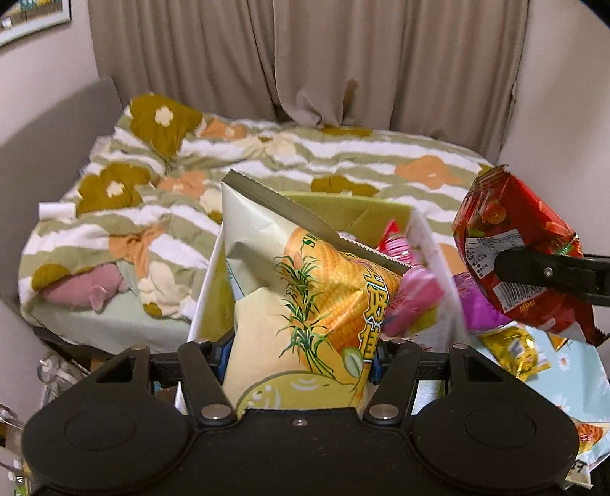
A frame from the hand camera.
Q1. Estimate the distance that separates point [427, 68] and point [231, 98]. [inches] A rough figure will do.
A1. 39

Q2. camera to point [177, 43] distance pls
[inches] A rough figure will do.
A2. 37

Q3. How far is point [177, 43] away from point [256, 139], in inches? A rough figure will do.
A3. 28

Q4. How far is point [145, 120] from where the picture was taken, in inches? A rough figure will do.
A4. 34

